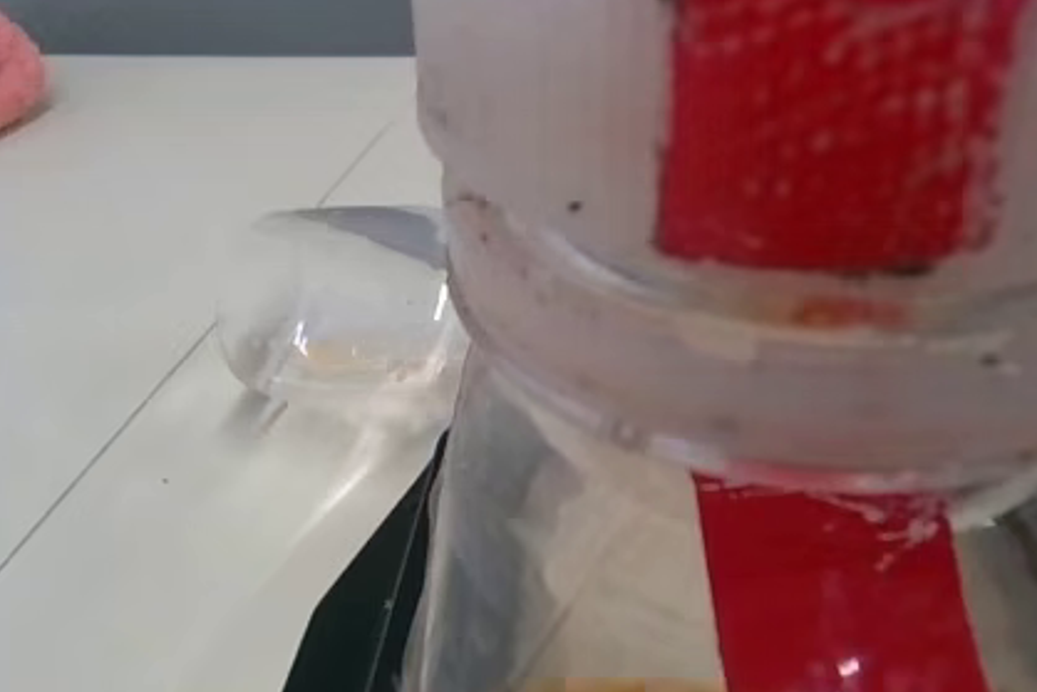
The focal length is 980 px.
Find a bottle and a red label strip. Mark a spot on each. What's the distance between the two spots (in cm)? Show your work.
Bottle: at (847, 83), depth: about 5.8 cm
Red label strip: at (790, 120), depth: about 5.9 cm
Gap across the image: about 0.4 cm
Depth gap = 5.9 - 5.8 = 0.1 cm
Total distance = sqrt(gap across the image^2 + depth gap^2) = sqrt(0.4^2 + 0.1^2) = 0.4 cm
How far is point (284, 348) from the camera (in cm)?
30.4
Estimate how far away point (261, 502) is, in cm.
28.5
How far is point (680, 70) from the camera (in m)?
0.059
